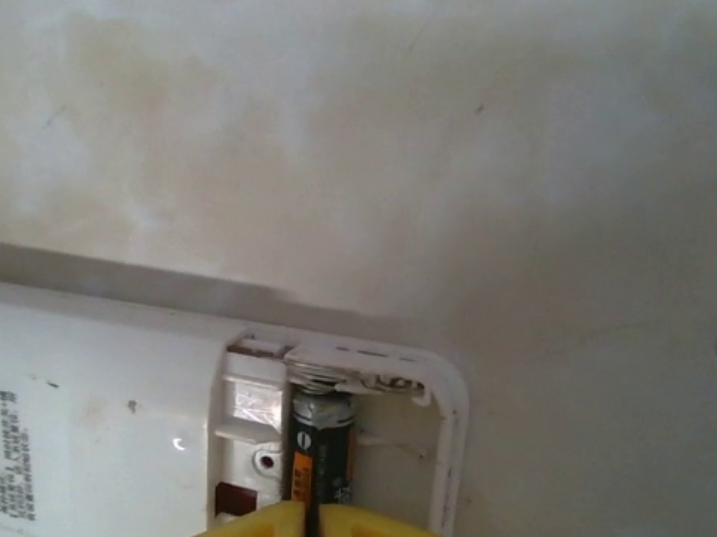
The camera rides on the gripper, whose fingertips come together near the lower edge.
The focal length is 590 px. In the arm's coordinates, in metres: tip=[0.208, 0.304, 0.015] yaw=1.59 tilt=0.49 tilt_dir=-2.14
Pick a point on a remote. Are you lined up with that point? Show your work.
Remote: at (58, 406)
Where the gripper would land: (335, 502)
Offset right in the image ≈ -0.043 m
Offset up in the image ≈ 0.018 m
Image right, in the arm's axes = (cos(yaw), sin(yaw)) = (cos(1.59), sin(1.59)) = (-0.019, 1.000)
Image up, in the arm's axes = (-sin(yaw), cos(yaw)) = (-1.000, -0.019)
Move = offset right × image right + offset up × image up = -0.043 × (-0.019, 1.000) + 0.018 × (-1.000, -0.019) = (-0.017, -0.043) m
Goal = tip + move = (0.208, 0.304) + (-0.017, -0.043) = (0.191, 0.261) m
Length of the move = √((-0.017)² + (-0.043)²) = 0.046 m
Lined up (within 0.02 m)? 0.046 ≥ 0.02, so no
